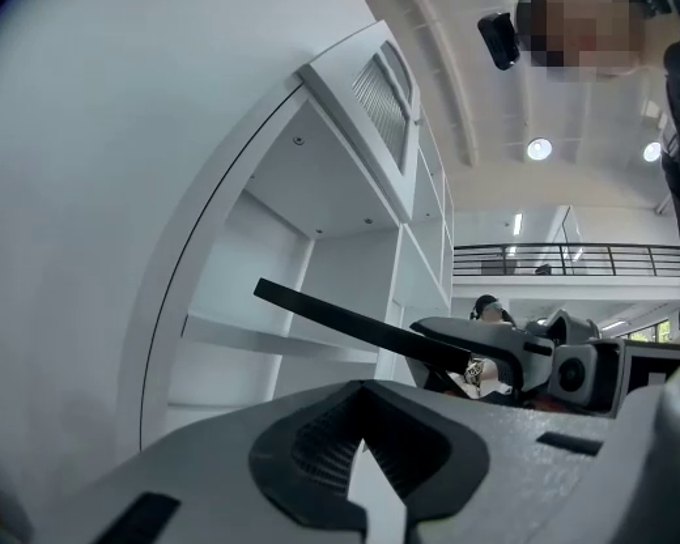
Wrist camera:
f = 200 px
Can you tell how far the spot at 372,162 is from the camera? Measure in millimetres.
Answer: 270 millimeters
What is the distance between the camera and the spot at 366,199? Measure in millimetres.
Answer: 320 millimeters
How far into the scene is the spot at 203,362, counting from the camera? Measure in millimetres.
Answer: 298 millimeters
At what distance from the camera does the spot at 389,165 appear? Measure in millimetres.
Answer: 298 millimeters
which is nearer, the spot at 187,356 or the spot at 387,336
Answer: The spot at 387,336
What is the distance between the camera and the spot at 522,298? Measure in millimetres.
Answer: 2859 millimeters
